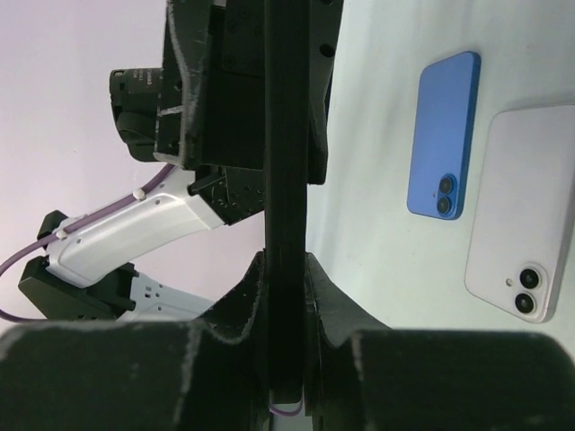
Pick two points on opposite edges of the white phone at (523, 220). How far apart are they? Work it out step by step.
Actual span: about 14.7 cm
Endpoints: (508, 312), (542, 107)
Apparent span = sqrt((542 - 508)^2 + (312 - 107)^2) = 208 px
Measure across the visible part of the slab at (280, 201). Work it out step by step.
Actual span: about 1.1 cm
Endpoints: (265, 201), (305, 202)
Apparent span = sqrt((305 - 265)^2 + (202 - 201)^2) = 40 px
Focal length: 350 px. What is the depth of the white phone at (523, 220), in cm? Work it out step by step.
Depth = focal length * actual span / apparent span = 350 * 14.7 / 208 = 24.7 cm
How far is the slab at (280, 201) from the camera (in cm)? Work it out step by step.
Depth = focal length * actual span / apparent span = 350 * 1.1 / 40 = 9.6 cm
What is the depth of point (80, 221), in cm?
35.4
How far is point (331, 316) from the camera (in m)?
0.079
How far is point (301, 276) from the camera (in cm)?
10.4
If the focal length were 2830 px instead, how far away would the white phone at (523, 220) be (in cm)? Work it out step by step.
Depth = focal length * actual span / apparent span = 2830 * 14.7 / 208 = 200.0 cm
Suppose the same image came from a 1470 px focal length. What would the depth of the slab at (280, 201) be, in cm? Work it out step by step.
Depth = focal length * actual span / apparent span = 1470 * 1.1 / 40 = 40.4 cm
